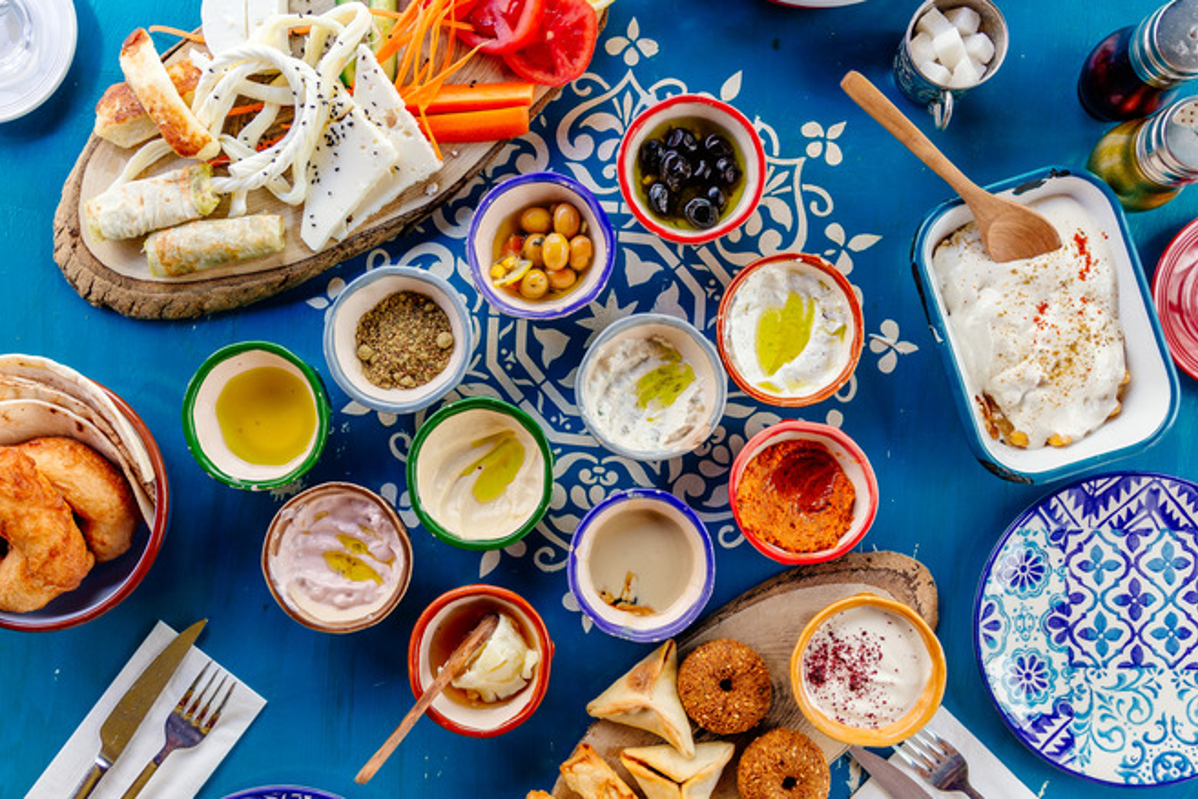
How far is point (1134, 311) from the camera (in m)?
0.839
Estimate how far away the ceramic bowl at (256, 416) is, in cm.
82.8
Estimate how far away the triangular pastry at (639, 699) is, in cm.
82.7
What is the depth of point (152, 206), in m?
0.847
